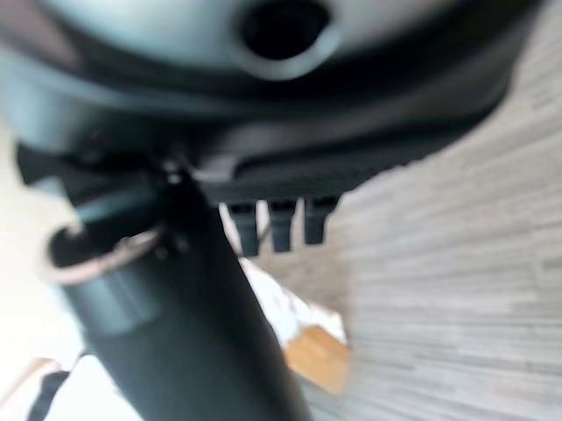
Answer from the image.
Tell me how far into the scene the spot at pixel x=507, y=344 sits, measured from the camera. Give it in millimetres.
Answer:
610
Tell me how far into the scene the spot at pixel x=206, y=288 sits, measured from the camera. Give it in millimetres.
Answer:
71
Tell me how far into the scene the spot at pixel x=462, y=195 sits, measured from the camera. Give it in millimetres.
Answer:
917
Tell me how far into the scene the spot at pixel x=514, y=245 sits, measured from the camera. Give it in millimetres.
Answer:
710
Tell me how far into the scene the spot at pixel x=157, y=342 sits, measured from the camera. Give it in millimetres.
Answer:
68
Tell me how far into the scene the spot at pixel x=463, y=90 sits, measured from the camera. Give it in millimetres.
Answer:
52
